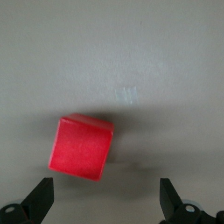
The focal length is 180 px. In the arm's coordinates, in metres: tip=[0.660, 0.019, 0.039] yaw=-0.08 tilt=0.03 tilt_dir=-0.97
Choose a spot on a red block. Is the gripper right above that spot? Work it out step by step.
Red block: pixel (80, 147)
Where the gripper would land: (108, 162)
Gap right in the image: about -0.023 m
Gap up in the image: about 0.033 m
Image right, in the arm's axes = (cos(yaw), sin(yaw)) = (cos(-0.08), sin(-0.08)) = (0.997, -0.080)
Image up, in the arm's axes = (-sin(yaw), cos(yaw)) = (0.080, 0.997)
Move = gap right * image right + gap up * image up = -0.023 * (0.997, -0.080) + 0.033 * (0.080, 0.997) = (-0.020, 0.035) m
New position = tip + move = (0.660, 0.019) + (-0.020, 0.035) = (0.640, 0.054) m
Length of the move = sqrt((-0.020)^2 + 0.035^2) = 0.040 m
Lined up (within 0.02 m)? 0.040 >= 0.02, so no
